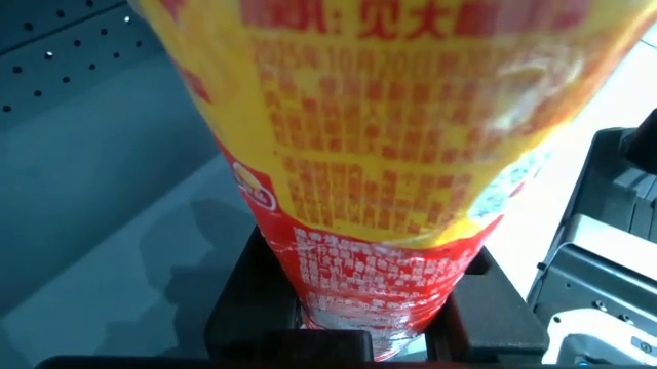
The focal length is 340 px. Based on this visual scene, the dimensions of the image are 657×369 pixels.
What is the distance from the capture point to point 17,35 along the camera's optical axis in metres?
0.257

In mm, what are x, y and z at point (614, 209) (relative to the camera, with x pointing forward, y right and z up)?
(393, 338, -23)

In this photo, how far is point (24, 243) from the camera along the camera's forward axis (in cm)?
22.5

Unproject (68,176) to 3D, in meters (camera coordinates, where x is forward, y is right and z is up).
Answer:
(0.256, -0.198, 0.010)

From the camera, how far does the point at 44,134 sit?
10.85 inches

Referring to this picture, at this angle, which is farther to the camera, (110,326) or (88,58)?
(88,58)

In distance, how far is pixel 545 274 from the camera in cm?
35.2

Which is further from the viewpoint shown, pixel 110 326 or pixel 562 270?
pixel 562 270

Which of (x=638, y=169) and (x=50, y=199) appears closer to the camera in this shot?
(x=50, y=199)

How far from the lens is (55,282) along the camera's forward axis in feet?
0.706

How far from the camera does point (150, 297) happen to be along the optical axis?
21.7 centimetres

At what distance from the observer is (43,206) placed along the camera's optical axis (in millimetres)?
240

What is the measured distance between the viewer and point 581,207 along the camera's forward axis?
0.396 metres

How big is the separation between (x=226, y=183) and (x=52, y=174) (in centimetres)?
13.0

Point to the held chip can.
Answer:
(390, 154)

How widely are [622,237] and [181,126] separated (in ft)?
1.563

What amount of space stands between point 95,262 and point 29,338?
51 mm

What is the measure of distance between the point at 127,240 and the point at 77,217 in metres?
0.042
